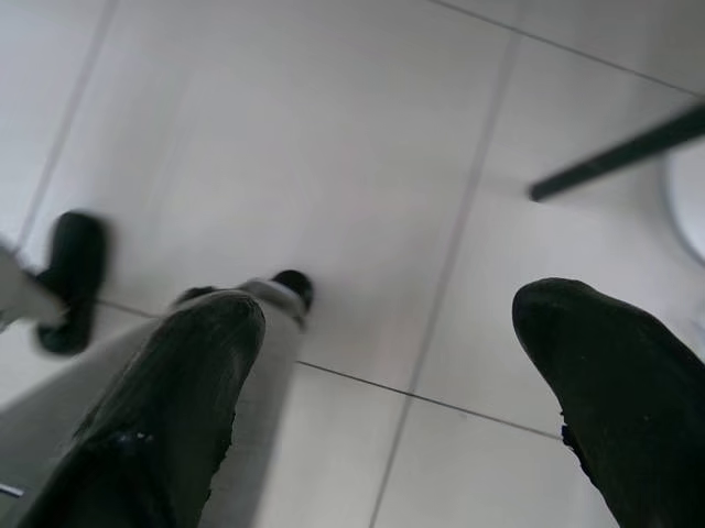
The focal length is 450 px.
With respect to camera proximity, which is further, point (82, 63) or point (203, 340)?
point (82, 63)

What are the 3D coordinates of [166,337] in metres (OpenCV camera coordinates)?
(-0.031, 0.014, 0.074)

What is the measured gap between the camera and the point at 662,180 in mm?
644

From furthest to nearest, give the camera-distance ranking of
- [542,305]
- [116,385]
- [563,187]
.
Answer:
[563,187], [542,305], [116,385]

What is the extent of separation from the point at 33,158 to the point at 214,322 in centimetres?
66.7

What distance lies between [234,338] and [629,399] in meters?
0.067

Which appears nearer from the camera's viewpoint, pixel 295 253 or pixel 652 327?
pixel 652 327

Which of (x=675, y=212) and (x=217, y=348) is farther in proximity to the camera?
(x=675, y=212)

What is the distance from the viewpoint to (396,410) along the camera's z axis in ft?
2.052

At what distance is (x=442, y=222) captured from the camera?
620 millimetres

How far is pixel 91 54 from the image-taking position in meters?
0.612

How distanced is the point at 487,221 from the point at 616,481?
0.578 meters

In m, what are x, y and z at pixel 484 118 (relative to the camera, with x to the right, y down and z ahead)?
(0.187, -0.195, 0.628)

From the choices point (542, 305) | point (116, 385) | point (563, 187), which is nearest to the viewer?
point (116, 385)

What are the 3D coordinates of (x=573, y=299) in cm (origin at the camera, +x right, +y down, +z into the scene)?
(4.3, 0.8, 8.5)

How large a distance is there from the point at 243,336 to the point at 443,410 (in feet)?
1.964

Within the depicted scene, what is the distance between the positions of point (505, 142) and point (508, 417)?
385 millimetres

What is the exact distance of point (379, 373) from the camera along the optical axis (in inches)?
24.01

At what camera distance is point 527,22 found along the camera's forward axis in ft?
2.110

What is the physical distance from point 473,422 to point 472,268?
0.220m

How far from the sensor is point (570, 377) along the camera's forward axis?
0.272ft

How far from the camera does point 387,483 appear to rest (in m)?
0.613

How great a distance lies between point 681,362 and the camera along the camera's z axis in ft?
0.210
